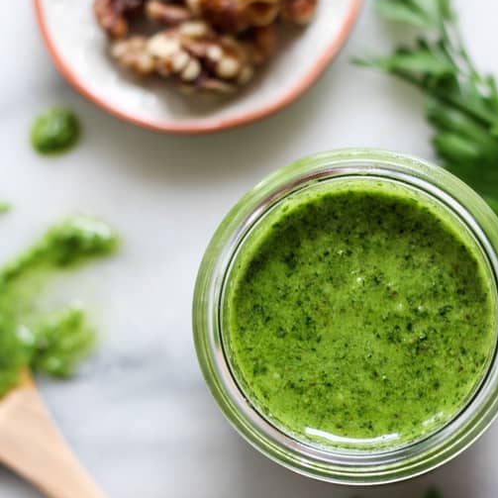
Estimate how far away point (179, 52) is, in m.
0.477
